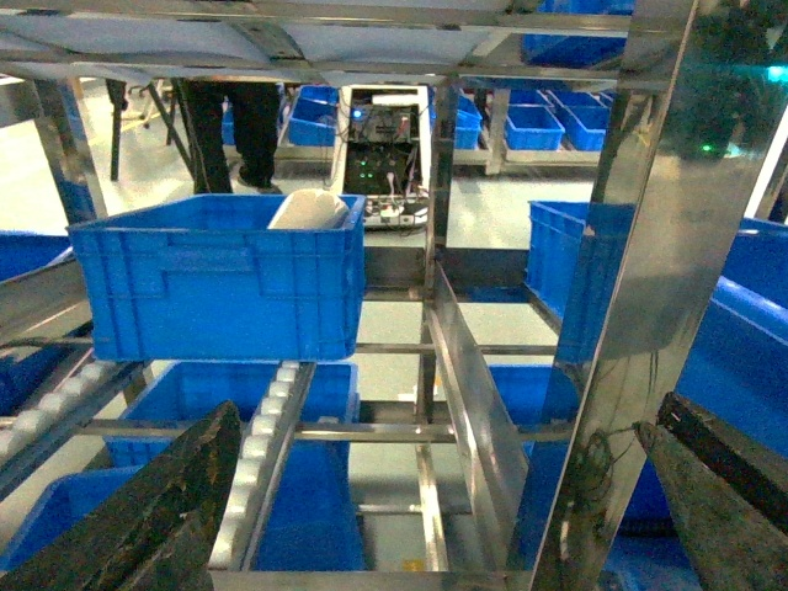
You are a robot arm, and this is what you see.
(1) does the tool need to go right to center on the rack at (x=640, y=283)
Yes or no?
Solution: yes
